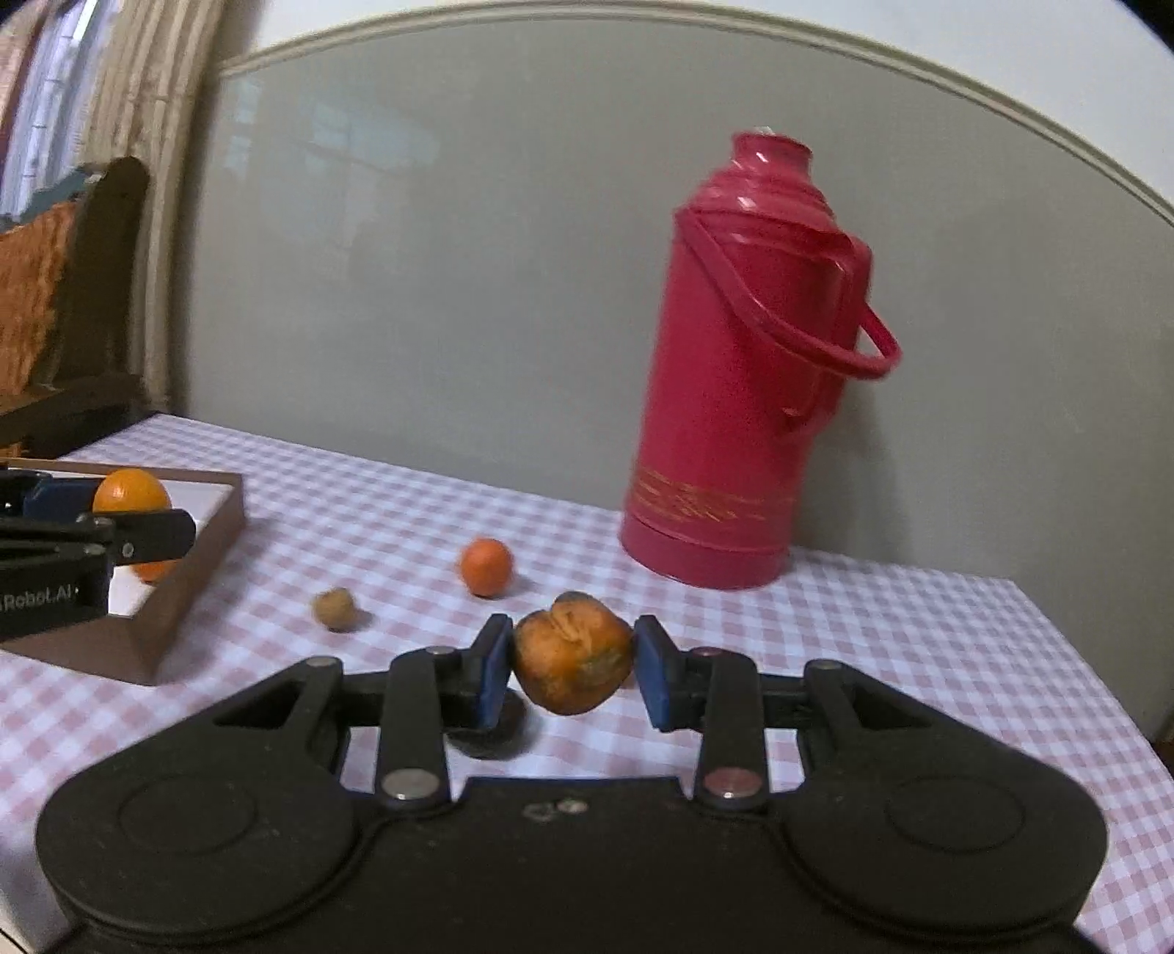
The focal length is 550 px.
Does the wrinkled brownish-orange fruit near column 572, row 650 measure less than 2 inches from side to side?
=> yes
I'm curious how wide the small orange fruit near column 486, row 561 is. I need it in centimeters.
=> ~3.6 centimeters
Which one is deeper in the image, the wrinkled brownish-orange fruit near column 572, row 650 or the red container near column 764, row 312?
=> the red container
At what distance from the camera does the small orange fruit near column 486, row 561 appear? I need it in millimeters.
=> ~352 millimeters
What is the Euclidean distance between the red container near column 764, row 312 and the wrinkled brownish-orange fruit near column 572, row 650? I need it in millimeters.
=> ~251 millimeters
